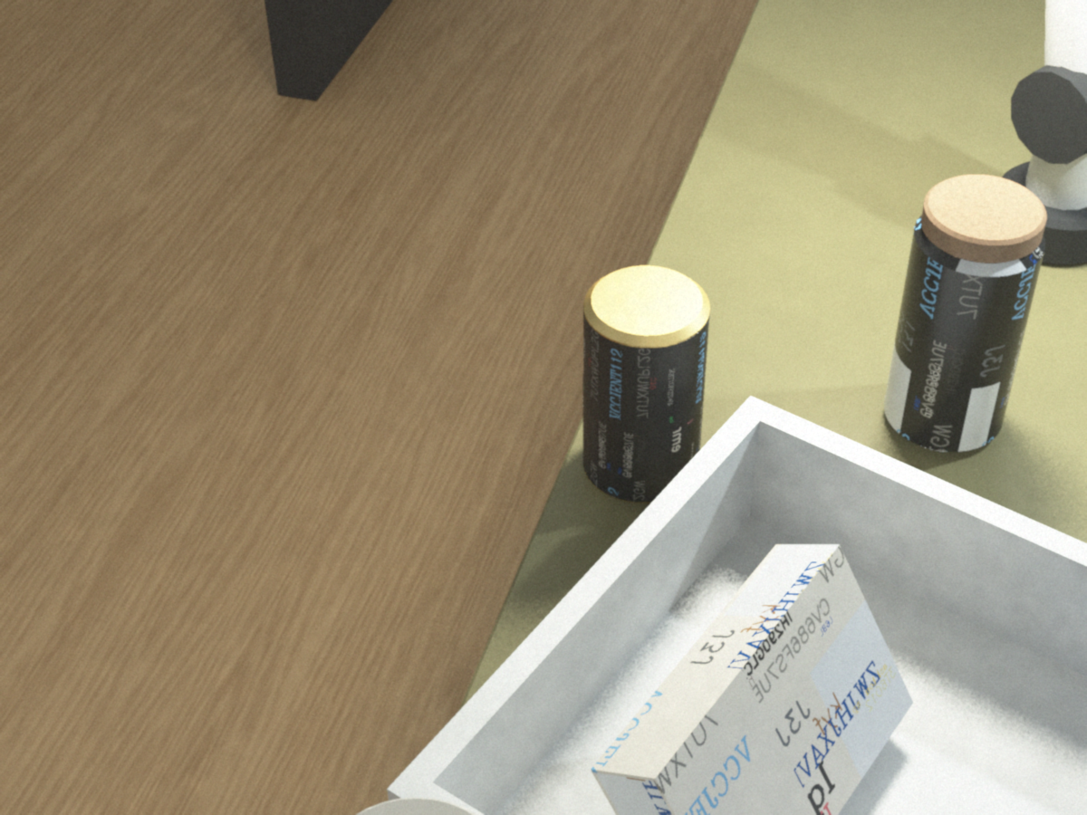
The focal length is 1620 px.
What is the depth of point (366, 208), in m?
2.375
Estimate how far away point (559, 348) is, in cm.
213.5
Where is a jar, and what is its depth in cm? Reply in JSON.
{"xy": [964, 311], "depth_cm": 85.7}
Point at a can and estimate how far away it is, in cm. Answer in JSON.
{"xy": [642, 379], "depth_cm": 83.8}
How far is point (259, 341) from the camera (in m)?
2.153
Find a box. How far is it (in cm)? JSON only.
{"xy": [765, 702], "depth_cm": 69.9}
